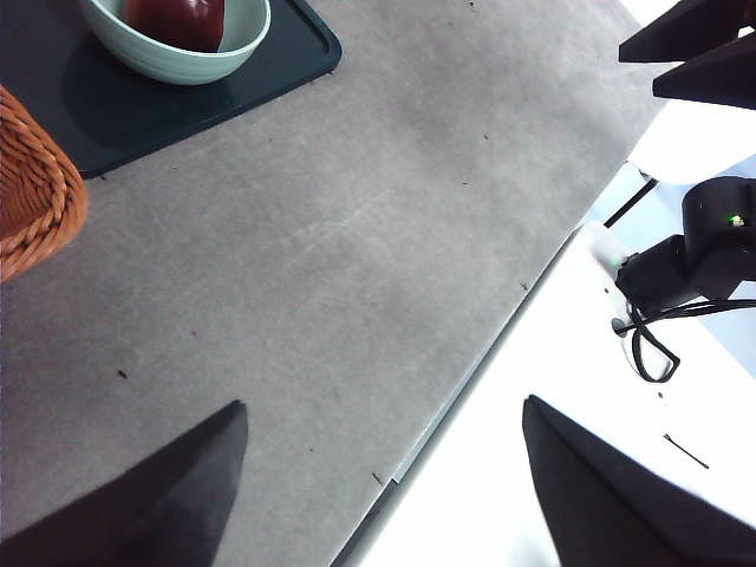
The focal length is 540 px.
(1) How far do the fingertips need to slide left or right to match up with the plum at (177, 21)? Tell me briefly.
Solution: Just about 133 mm to the left.
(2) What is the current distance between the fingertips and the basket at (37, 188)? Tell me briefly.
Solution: 221 mm away.
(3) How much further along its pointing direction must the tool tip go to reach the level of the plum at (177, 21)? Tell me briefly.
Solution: Roughly 270 mm.
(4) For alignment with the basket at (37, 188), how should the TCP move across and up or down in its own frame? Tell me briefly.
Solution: It's 164 mm to the left and 25 mm up.
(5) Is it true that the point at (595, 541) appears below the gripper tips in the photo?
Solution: Yes.
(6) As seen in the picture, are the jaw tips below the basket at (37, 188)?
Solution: Yes.
